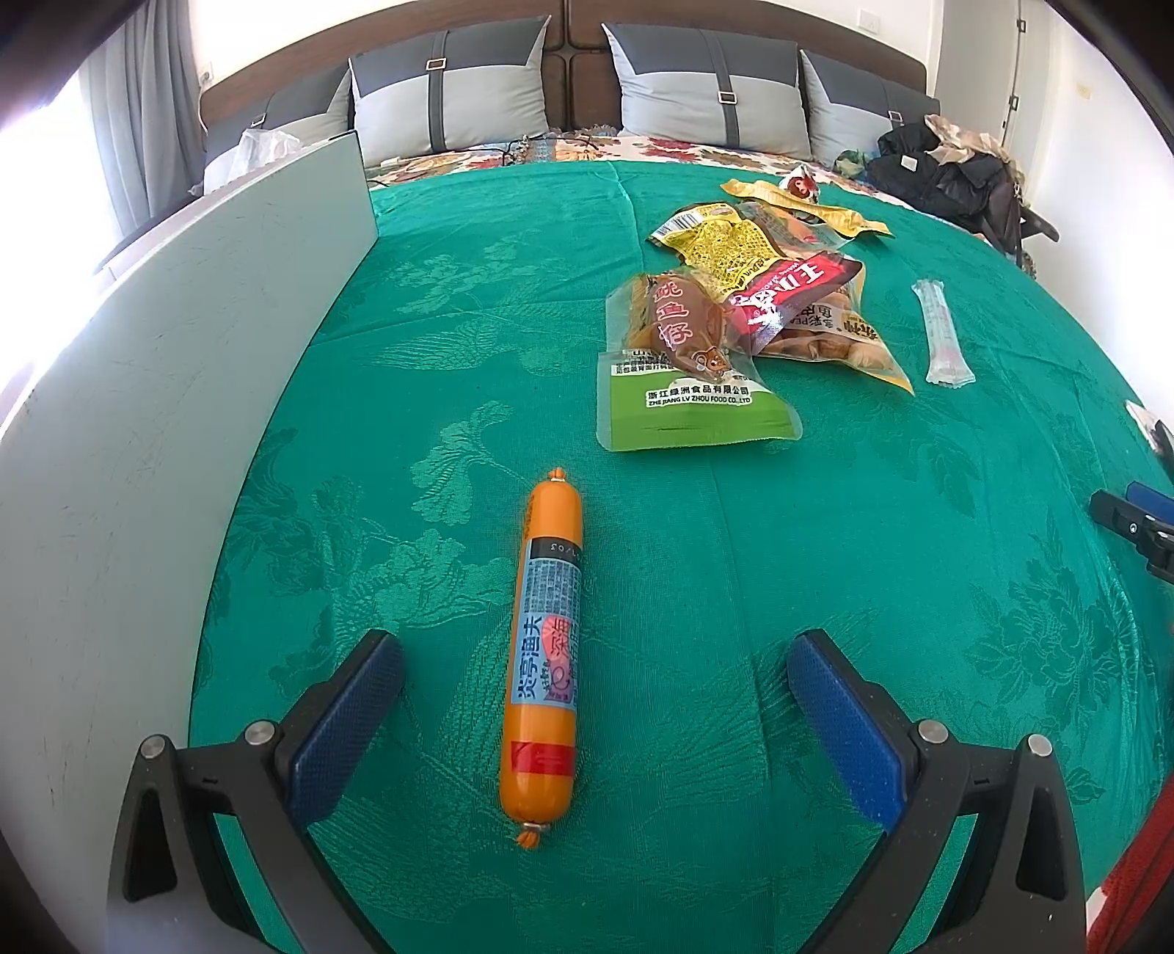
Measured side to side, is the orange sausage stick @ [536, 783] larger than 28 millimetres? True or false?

False

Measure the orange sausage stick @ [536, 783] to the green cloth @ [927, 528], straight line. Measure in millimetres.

151 millimetres

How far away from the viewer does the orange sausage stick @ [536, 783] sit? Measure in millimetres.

81 millimetres

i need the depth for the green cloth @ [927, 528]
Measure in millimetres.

131 millimetres

